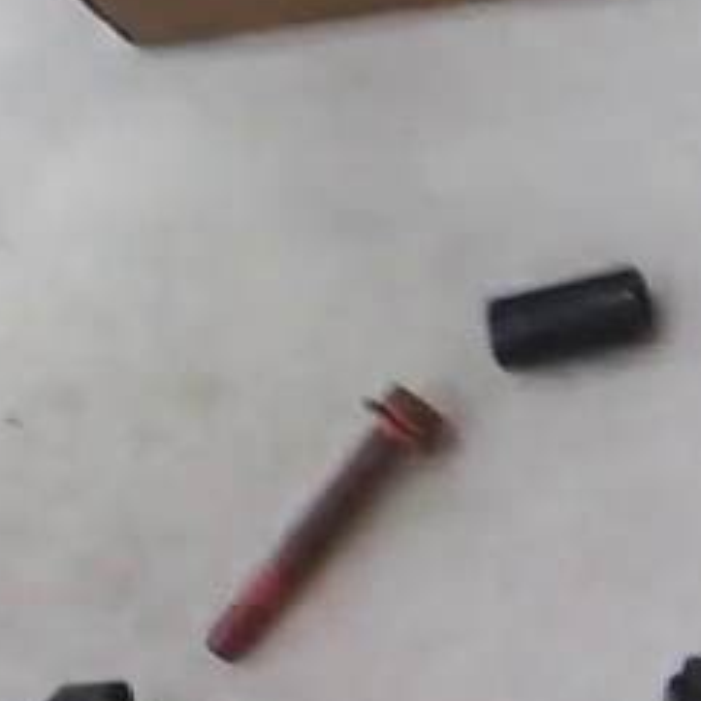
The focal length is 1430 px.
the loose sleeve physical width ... 0.019 metres
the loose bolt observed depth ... 0.344 metres
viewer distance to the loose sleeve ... 0.336 metres
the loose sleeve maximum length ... 0.039 metres
